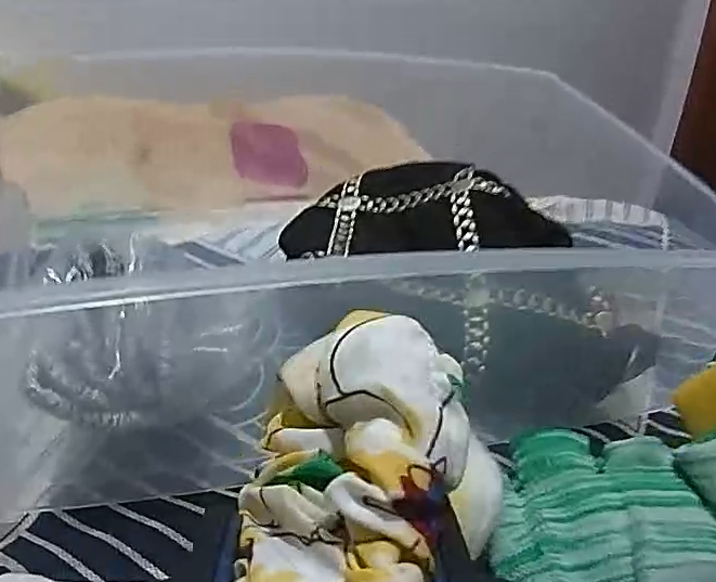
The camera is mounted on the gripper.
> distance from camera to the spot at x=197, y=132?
about 10.3 in
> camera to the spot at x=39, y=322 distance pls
about 4.5 in
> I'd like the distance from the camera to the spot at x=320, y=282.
about 5.2 in
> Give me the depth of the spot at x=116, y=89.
about 9.4 in
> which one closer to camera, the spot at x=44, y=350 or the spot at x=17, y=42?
the spot at x=44, y=350
